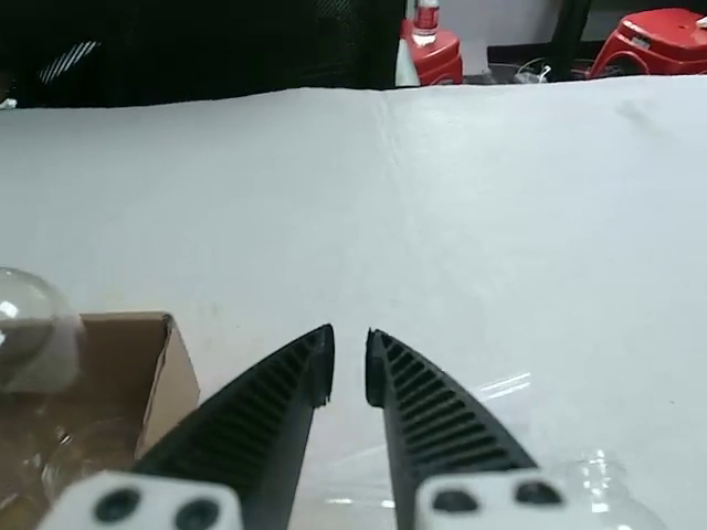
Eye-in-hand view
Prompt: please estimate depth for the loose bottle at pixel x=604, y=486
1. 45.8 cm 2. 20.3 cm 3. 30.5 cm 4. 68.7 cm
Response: 2. 20.3 cm

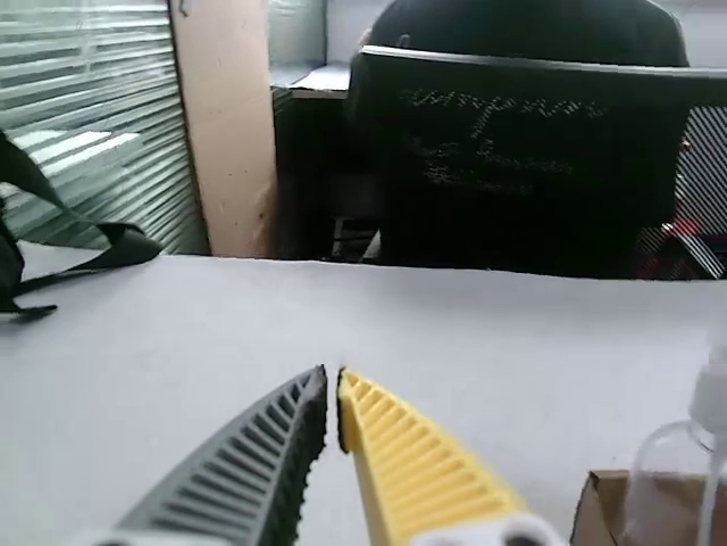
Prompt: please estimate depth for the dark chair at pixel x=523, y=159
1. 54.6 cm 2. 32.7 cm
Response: 1. 54.6 cm

